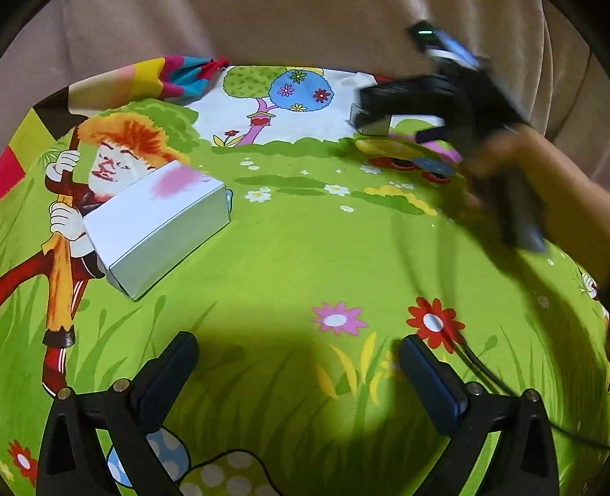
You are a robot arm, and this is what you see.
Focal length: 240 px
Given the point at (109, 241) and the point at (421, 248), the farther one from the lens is the point at (421, 248).
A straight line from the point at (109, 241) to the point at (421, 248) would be 0.199 m long.
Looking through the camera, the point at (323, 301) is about 0.127 m away.
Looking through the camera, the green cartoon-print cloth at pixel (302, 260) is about 0.145 m away.
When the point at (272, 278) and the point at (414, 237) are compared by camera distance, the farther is the point at (414, 237).
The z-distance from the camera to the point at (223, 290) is 0.129 m.
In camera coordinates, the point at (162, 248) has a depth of 0.122 m.
